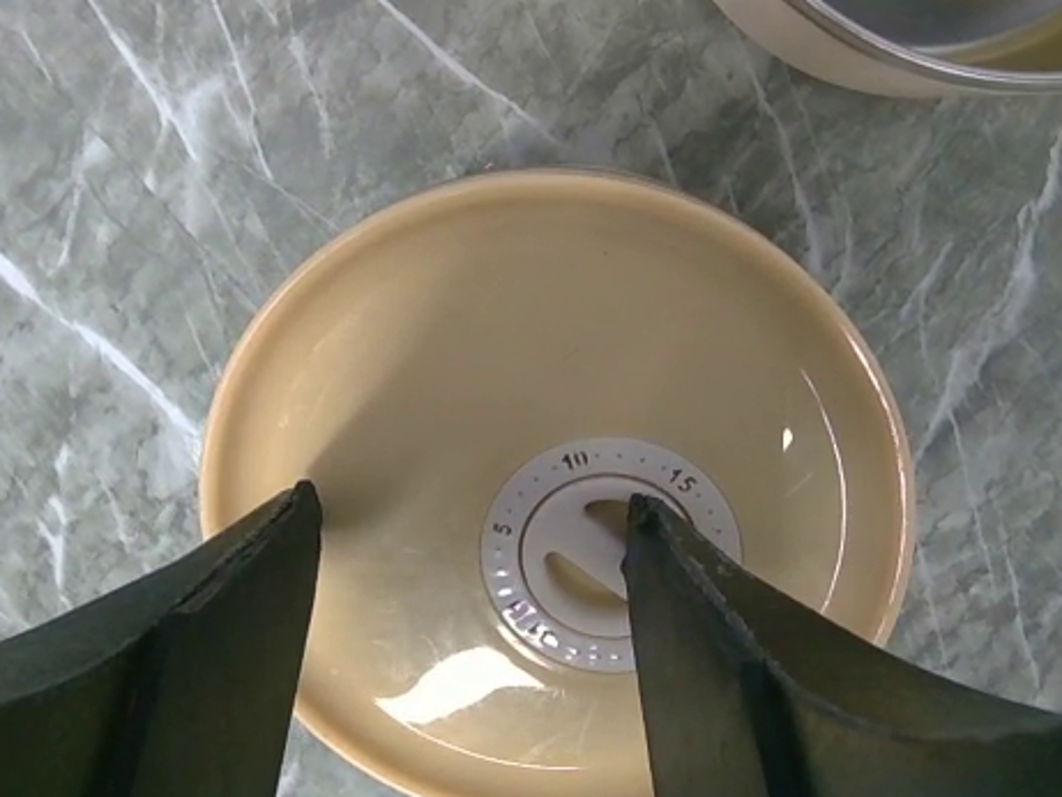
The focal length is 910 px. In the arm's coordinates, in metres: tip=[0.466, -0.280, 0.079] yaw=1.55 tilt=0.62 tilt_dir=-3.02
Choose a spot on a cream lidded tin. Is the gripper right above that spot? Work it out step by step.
Cream lidded tin: at (461, 305)
Spot straight below the gripper: (471, 508)
Gap right in the picture ≈ -0.001 m
Gap up in the picture ≈ 0.034 m
Picture right, in the arm's axes = (cos(yaw), sin(yaw)) = (cos(1.55), sin(1.55)) = (0.021, 1.000)
Picture up, in the arm's axes = (-sin(yaw), cos(yaw)) = (-1.000, 0.021)
Move = gap right × picture right + gap up × picture up = -0.001 × (0.021, 1.000) + 0.034 × (-1.000, 0.021) = (-0.034, 0.000) m
New position = tip + move = (0.466, -0.280) + (-0.034, 0.000) = (0.432, -0.280) m
Length of the move = √((-0.034)² + 0.000²) = 0.034 m
Lined up (within 0.02 m)? 0.034 ≥ 0.02, so no
